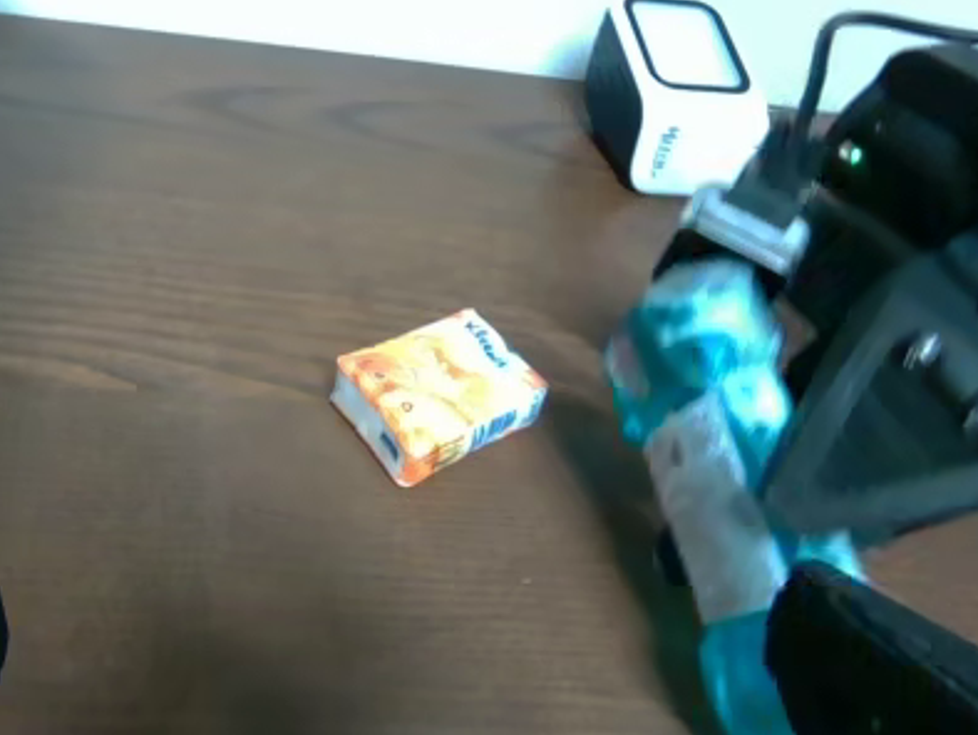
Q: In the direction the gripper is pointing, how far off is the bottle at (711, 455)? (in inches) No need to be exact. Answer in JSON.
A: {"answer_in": 5}
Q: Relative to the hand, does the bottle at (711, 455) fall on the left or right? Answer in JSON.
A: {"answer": "right"}
